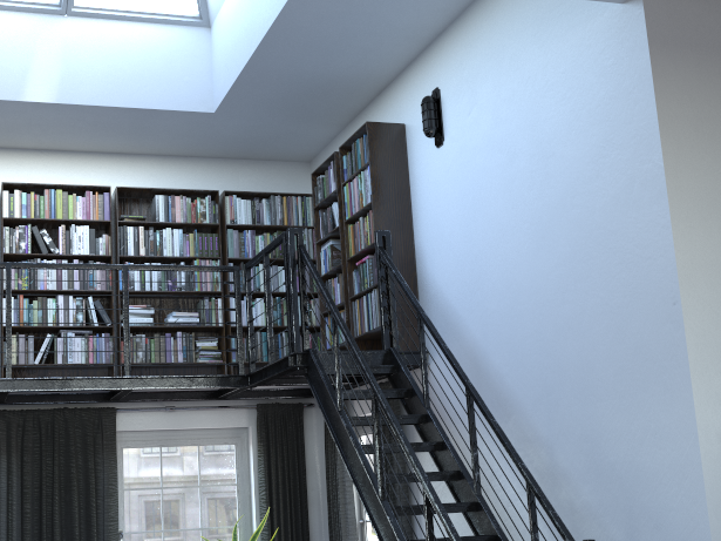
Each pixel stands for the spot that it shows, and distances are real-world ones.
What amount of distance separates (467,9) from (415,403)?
2455 millimetres

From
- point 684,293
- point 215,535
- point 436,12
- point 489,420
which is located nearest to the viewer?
point 684,293

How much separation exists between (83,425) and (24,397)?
0.51 metres

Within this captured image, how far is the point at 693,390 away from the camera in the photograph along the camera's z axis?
181 inches

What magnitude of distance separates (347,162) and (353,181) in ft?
0.71

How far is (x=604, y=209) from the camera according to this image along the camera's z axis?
5.20 metres

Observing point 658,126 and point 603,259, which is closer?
point 658,126

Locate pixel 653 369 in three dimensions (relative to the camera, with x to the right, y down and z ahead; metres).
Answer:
(1.32, 0.45, 4.83)

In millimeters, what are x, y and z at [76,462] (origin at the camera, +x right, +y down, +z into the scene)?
(-2199, 1493, 7876)

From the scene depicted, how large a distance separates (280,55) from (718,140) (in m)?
3.12

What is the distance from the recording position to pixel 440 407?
6809 mm

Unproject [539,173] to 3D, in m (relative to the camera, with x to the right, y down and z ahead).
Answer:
(0.96, -0.53, 5.75)

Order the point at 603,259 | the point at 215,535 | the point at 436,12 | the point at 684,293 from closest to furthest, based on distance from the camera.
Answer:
1. the point at 684,293
2. the point at 603,259
3. the point at 436,12
4. the point at 215,535

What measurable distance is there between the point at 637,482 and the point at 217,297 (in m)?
4.47

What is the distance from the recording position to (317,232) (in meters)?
8.26

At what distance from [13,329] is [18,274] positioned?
0.43 m

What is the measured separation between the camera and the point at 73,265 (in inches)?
290

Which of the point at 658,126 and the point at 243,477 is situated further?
the point at 243,477

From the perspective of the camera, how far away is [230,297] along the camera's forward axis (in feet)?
25.5

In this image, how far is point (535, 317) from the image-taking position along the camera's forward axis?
5.76 meters

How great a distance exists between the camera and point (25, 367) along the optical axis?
309 inches

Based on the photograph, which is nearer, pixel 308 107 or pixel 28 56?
pixel 28 56

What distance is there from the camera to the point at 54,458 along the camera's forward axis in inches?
307
